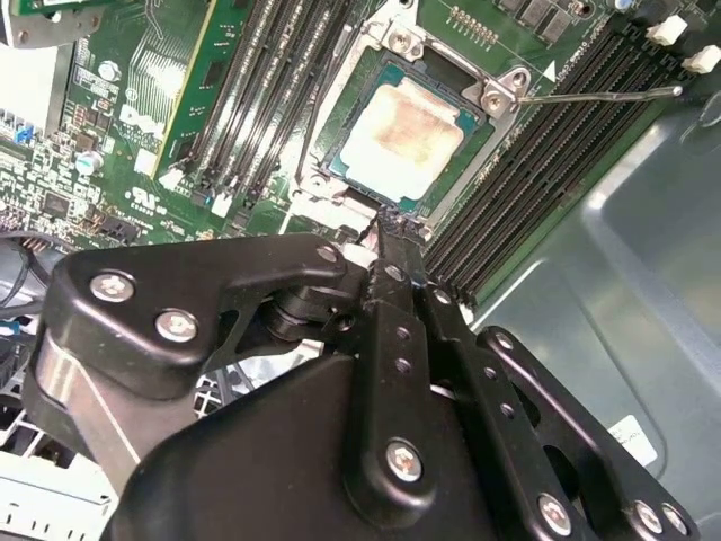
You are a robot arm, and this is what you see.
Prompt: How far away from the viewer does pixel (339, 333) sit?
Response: Approximately 110mm.

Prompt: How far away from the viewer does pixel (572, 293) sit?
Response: Approximately 197mm.

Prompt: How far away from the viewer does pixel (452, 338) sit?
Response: Approximately 106mm.

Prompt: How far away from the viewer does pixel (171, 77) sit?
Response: Approximately 185mm.

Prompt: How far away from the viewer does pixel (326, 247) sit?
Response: Approximately 116mm.

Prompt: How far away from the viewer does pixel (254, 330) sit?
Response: Approximately 106mm.

